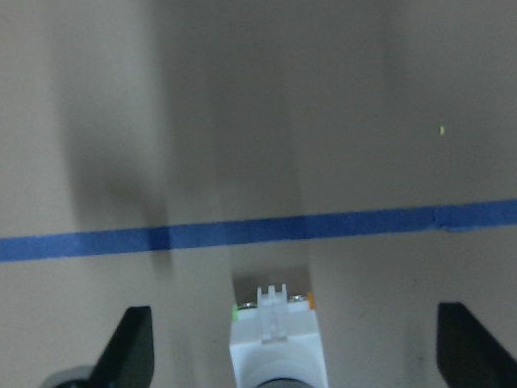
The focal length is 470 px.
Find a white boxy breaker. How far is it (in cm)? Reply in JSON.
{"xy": [275, 340], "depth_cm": 15.8}
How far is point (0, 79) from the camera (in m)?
0.169
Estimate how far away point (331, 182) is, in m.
0.176
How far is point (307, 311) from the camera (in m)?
0.174
